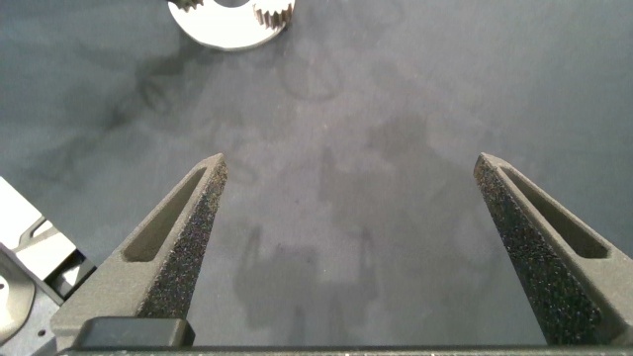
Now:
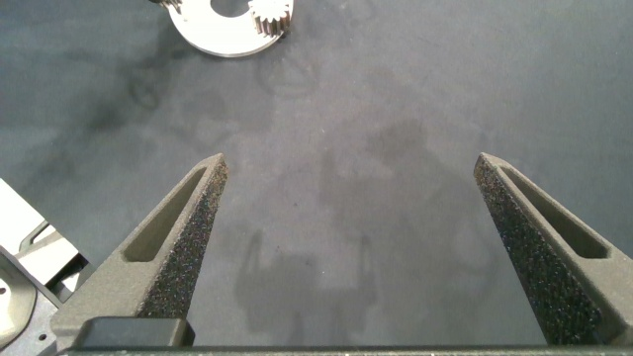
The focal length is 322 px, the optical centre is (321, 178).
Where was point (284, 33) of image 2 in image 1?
[286, 25]
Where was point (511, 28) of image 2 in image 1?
[519, 21]
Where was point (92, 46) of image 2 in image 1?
[90, 39]
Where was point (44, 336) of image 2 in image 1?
[42, 332]
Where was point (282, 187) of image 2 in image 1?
[283, 183]
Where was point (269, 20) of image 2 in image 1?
[271, 13]
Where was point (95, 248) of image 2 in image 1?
[93, 244]
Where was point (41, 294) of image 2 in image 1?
[39, 289]
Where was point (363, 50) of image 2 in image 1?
[367, 44]
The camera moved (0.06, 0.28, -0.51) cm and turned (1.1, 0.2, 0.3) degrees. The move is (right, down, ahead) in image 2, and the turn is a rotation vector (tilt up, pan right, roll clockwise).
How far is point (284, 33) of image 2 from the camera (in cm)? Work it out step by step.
In image 1: (286, 25)
Lens distortion: small
Corrected for the turn = (286, 25) rotated by (-1.1, -0.2, -0.3) degrees = (284, 33)
Disparity in x = 284 - 284 = 0 px, too small to triangulate
Depth by eye ≈ 35.6 cm
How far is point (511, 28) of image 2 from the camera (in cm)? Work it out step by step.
In image 1: (519, 21)
Lens distortion: small
Corrected for the turn = (519, 21) rotated by (-1.1, -0.2, -0.3) degrees = (515, 28)
Disparity in x = 515 - 511 = 4 px, too small to triangulate
Depth by eye ≈ 38.0 cm
